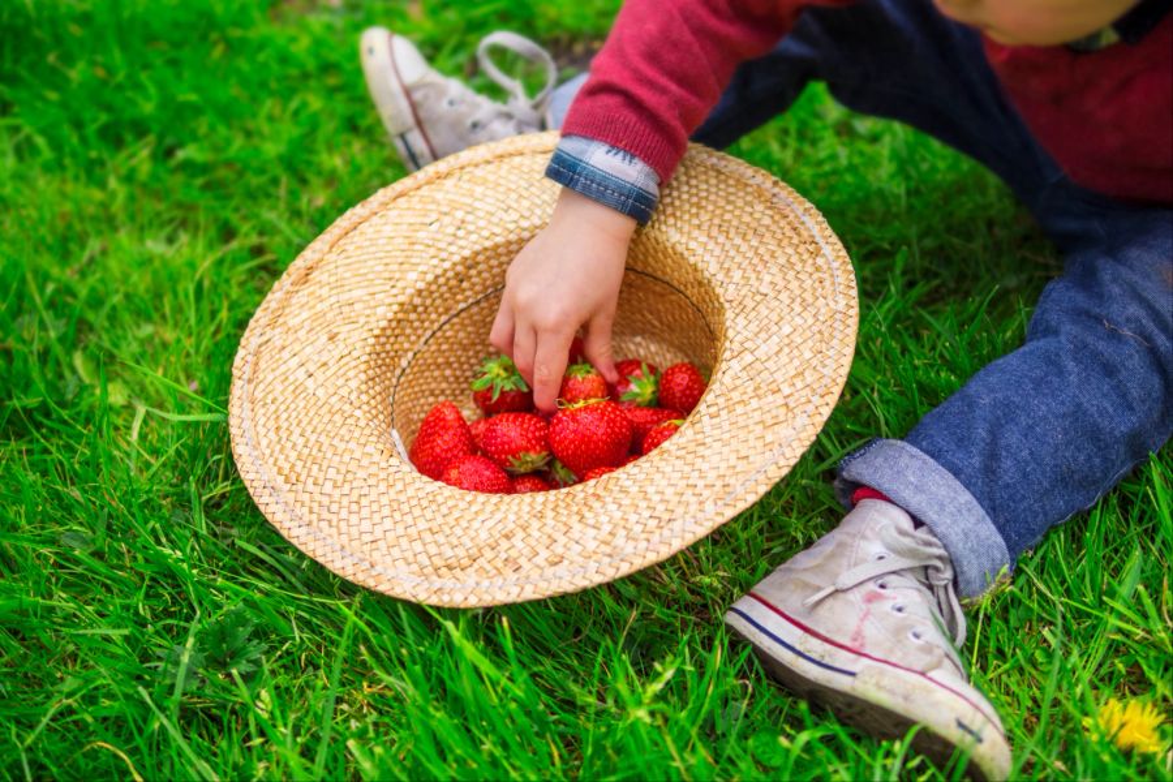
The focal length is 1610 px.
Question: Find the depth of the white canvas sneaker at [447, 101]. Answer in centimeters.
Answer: Close to 106.9 centimeters.

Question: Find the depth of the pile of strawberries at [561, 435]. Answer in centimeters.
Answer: Close to 85.9 centimeters.

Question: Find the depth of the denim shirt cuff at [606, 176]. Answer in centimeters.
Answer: Close to 83.8 centimeters.

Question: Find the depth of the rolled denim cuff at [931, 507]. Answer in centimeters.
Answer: Close to 80.3 centimeters.

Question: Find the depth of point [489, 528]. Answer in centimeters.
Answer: Close to 77.0 centimeters.

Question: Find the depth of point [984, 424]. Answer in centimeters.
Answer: Close to 82.5 centimeters.

